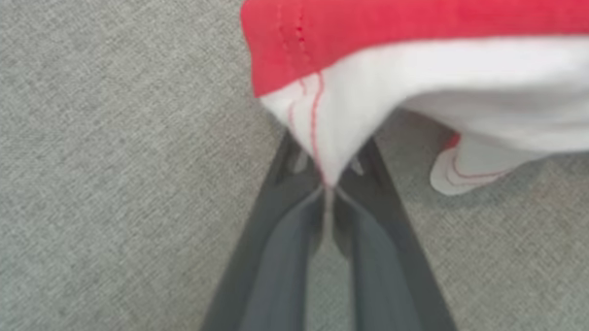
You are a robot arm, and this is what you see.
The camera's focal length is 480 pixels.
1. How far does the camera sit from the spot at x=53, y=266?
The camera is 5.8 inches from the spot at x=53, y=266.
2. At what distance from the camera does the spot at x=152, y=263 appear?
About 5.9 inches from the camera.
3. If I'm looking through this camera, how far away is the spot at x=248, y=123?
Estimated at 6.1 inches.
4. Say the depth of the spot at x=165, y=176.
Around 6.0 inches.
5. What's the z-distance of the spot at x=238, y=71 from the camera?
Maybe 6.3 inches.
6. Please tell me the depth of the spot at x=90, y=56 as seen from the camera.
About 6.3 inches.
